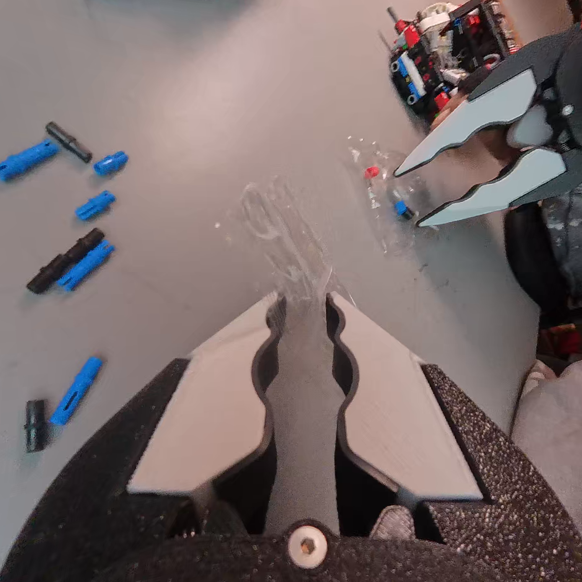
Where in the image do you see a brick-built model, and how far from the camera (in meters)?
(450,53), 0.367 meters

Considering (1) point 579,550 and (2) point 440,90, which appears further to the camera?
(2) point 440,90

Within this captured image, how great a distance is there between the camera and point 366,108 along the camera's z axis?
0.979 feet

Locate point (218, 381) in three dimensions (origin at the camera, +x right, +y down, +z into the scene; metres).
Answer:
(-0.019, 0.024, 0.087)

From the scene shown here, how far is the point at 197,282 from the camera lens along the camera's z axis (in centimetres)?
15.9

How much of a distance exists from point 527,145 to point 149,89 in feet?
0.83

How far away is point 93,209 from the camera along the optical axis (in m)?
0.14

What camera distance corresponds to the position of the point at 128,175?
159 millimetres

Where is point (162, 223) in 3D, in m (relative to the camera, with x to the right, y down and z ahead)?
(-0.057, -0.028, 0.160)

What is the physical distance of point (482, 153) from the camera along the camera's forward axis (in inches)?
17.15

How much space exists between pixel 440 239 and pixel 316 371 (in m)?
0.20

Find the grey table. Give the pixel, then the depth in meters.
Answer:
(210, 80), 0.206 meters

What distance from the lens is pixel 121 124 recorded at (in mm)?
165

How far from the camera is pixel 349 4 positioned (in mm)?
336

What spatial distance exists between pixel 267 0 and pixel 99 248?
22.8cm

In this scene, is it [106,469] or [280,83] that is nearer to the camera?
[106,469]

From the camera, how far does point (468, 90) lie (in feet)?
0.93

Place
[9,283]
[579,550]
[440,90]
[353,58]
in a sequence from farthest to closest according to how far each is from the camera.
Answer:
[440,90], [353,58], [9,283], [579,550]

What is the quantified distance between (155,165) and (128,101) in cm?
3.1
